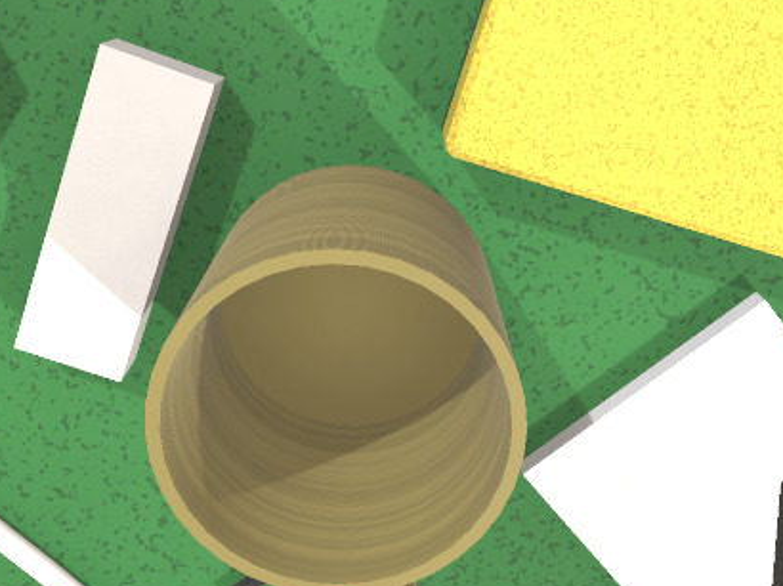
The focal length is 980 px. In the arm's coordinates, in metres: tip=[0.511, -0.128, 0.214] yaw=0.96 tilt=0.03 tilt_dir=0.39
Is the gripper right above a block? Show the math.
Block: at (117, 209)
Where the gripper would land: (369, 151)
Error right in the picture ≈ -0.064 m
Error up in the picture ≈ -0.010 m
Picture right, in the arm's axes = (cos(yaw), sin(yaw)) = (cos(0.96), sin(0.96)) = (0.574, 0.819)
Picture up, in the arm's axes = (-sin(yaw), cos(yaw)) = (-0.819, 0.574)
Move = error right × picture right + error up × picture up = -0.064 × (0.574, 0.819) + (-0.010) × (-0.819, 0.574) = (-0.029, -0.058) m
Goal = tip + move = (0.511, -0.128) + (-0.029, -0.058) = (0.482, -0.186) m
Length of the move = √((-0.029)² + (-0.058)²) = 0.065 m
Lined up (within 0.02 m)? 0.065 ≥ 0.02, so no
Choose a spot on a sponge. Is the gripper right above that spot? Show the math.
Sponge: at (690, 73)
Where the gripper would land: (369, 151)
Error right in the picture ≈ 0.076 m
Error up in the picture ≈ 0.022 m
Picture right, in the arm's axes = (cos(yaw), sin(yaw)) = (cos(0.96), sin(0.96)) = (0.574, 0.819)
Picture up, in the arm's axes = (-sin(yaw), cos(yaw)) = (-0.819, 0.574)
Move = error right × picture right + error up × picture up = 0.076 × (0.574, 0.819) + 0.022 × (-0.819, 0.574) = (0.026, 0.075) m
Goal = tip + move = (0.511, -0.128) + (0.026, 0.075) = (0.537, -0.053) m
Length of the move = √(0.026² + 0.075²) = 0.079 m
Lined up (within 0.02 m)? 0.079 ≥ 0.02, so no
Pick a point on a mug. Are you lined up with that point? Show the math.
Mug: at (340, 396)
Where the gripper would land: (369, 151)
Error right in the picture ≈ -0.009 m
Error up in the picture ≈ -0.069 m
Picture right, in the arm's axes = (cos(yaw), sin(yaw)) = (cos(0.96), sin(0.96)) = (0.574, 0.819)
Picture up, in the arm's axes = (-sin(yaw), cos(yaw)) = (-0.819, 0.574)
Move = error right × picture right + error up × picture up = -0.009 × (0.574, 0.819) + (-0.069) × (-0.819, 0.574) = (0.051, -0.047) m
Goal = tip + move = (0.511, -0.128) + (0.051, -0.047) = (0.562, -0.175) m
Length of the move = √(0.051² + (-0.047)²) = 0.069 m
Lined up (within 0.02 m)? 0.069 ≥ 0.02, so no
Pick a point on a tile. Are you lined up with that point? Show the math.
Tile: at (705, 472)
Where the gripper would land: (369, 151)
Error right in the picture ≈ 0.093 m
Error up in the picture ≈ -0.094 m
Picture right, in the arm's axes = (cos(yaw), sin(yaw)) = (cos(0.96), sin(0.96)) = (0.574, 0.819)
Picture up, in the arm's axes = (-sin(yaw), cos(yaw)) = (-0.819, 0.574)
Move = error right × picture right + error up × picture up = 0.093 × (0.574, 0.819) + (-0.094) × (-0.819, 0.574) = (0.130, 0.022) m
Goal = tip + move = (0.511, -0.128) + (0.130, 0.022) = (0.641, -0.106) m
Length of the move = √(0.130² + 0.022²) = 0.132 m
Lined up (within 0.02 m)? 0.132 ≥ 0.02, so no
